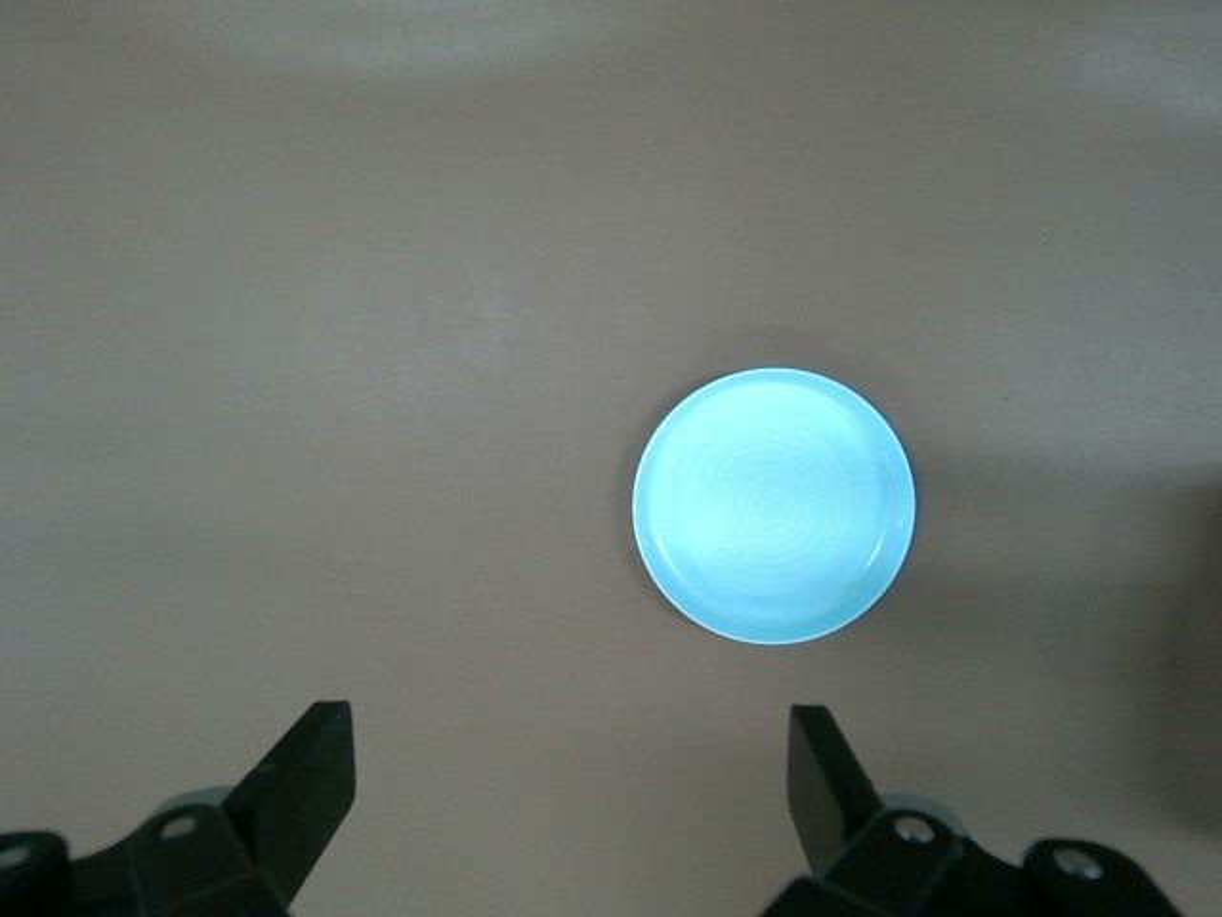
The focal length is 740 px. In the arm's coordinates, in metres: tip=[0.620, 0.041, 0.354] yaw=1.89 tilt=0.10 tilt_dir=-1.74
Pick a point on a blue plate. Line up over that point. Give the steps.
Blue plate: pixel (772, 505)
Spot straight below the gripper: (648, 537)
Error right in the image ≈ 0.085 m
Error up in the image ≈ 0.020 m
Image right, in the arm's axes = (cos(yaw), sin(yaw)) = (cos(1.89), sin(1.89)) = (-0.314, 0.949)
Image up, in the arm's axes = (-sin(yaw), cos(yaw)) = (-0.949, -0.314)
Move = error right × image right + error up × image up = 0.085 × (-0.314, 0.949) + 0.020 × (-0.949, -0.314) = (-0.046, 0.074) m
Goal = tip + move = (0.620, 0.041) + (-0.046, 0.074) = (0.574, 0.115) m
Distance to move = √((-0.046)² + 0.074²) = 0.087 m
Already lined up (within 0.02 m)? 0.087 ≥ 0.02, so no
